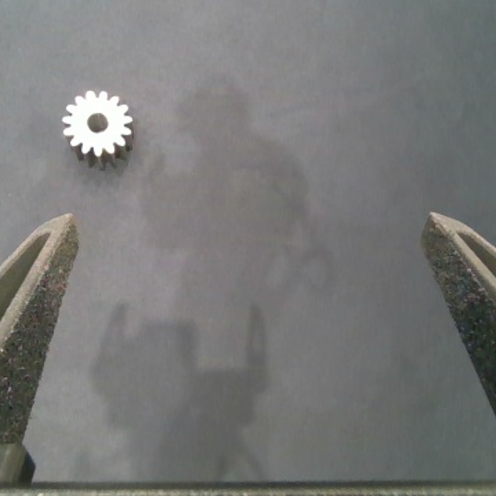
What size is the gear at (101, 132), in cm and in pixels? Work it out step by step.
Actual size ≈ 5.2 cm
Edges: (84, 97), (114, 158)
Apparent size = √((114 − 84)² + (158 − 97)²) = 68 px
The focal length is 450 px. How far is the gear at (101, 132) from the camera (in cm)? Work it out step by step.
Depth = focal length × actual size / apparent size = 450 × 5.2 / 68 = 34.4 cm
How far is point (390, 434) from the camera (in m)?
0.357
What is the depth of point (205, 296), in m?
0.353
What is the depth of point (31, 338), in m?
0.093
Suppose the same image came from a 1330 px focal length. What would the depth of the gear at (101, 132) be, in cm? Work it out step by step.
Depth = focal length × actual size / apparent size = 1330 × 5.2 / 68 = 101.7 cm
